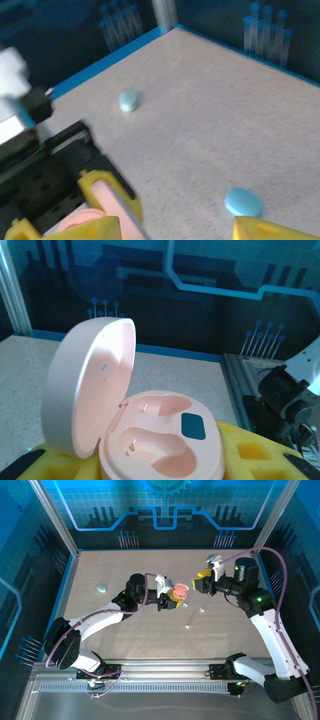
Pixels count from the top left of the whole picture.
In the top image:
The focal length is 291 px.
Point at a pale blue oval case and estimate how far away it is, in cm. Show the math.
Position in the image: (129, 99)
Edges: (127, 90), (131, 111)
Span in the image = sqrt((131 - 127)^2 + (111 - 90)^2) = 21 px
Actual span ≈ 5.2 cm
Distance = focal length * actual span / span in the image = 291 * 5.2 / 21 = 72.1 cm
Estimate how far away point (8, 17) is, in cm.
68.1
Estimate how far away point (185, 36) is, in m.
0.876
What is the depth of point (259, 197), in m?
0.477
